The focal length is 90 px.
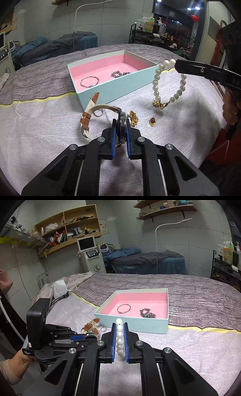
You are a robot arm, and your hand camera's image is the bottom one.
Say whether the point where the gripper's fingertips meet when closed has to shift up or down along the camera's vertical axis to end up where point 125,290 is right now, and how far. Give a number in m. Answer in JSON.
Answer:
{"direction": "up", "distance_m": 0.078}

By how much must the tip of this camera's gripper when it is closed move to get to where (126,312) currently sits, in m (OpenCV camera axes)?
(0.018, -0.001, 0.178)

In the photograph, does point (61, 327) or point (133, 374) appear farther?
point (61, 327)

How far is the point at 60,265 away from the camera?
5.212ft

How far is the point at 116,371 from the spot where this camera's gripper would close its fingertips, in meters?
0.10

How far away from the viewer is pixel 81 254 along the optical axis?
4.721ft

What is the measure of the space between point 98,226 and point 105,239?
0.98 meters

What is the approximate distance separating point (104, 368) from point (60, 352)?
0.09 metres

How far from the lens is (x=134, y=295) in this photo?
1.114 feet

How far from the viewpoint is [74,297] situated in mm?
498

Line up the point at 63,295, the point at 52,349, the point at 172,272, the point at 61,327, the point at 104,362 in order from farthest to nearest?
the point at 172,272 > the point at 63,295 > the point at 61,327 > the point at 52,349 > the point at 104,362

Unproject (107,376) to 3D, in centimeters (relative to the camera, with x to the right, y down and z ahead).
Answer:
(-2.5, 14.5, 13.5)

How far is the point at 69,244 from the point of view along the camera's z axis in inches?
55.87

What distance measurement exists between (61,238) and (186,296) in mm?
2092

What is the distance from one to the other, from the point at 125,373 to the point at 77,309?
32.9 cm

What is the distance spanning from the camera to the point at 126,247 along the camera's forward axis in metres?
2.35

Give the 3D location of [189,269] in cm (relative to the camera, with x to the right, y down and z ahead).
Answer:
(106.2, -49.5, 107.2)

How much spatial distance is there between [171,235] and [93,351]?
1698 mm

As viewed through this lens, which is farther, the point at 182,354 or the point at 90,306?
the point at 90,306

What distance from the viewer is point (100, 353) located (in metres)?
0.07

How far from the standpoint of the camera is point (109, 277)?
67.1 centimetres

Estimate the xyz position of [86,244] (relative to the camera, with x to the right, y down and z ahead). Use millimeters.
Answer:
(-658, -1118, 1452)

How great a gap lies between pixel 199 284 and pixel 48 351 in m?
0.55

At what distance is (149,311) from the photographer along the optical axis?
27.7cm

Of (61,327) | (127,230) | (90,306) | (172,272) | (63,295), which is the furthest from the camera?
(127,230)

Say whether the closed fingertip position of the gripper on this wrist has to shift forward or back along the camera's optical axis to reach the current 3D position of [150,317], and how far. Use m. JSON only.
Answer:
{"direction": "forward", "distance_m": 0.120}
